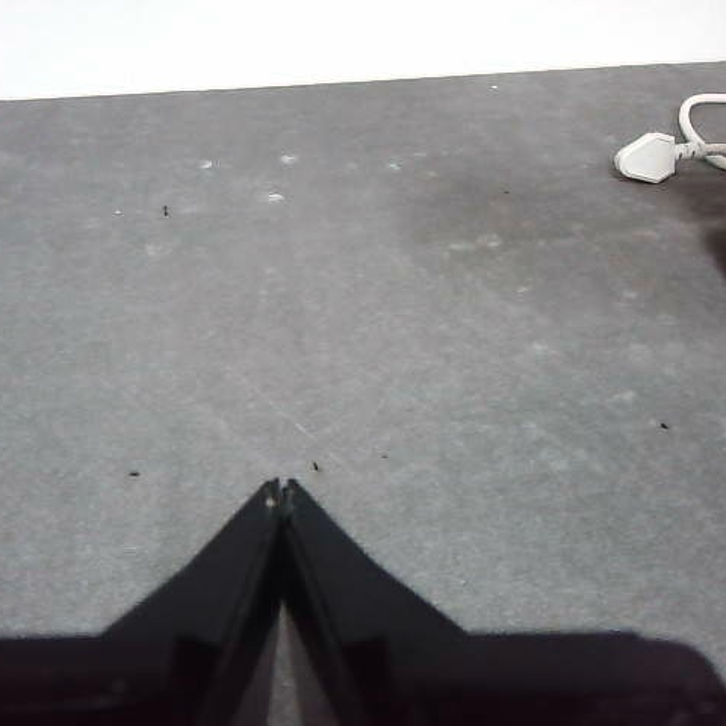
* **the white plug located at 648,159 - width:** 3.8 centimetres
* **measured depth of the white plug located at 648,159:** 48.0 centimetres
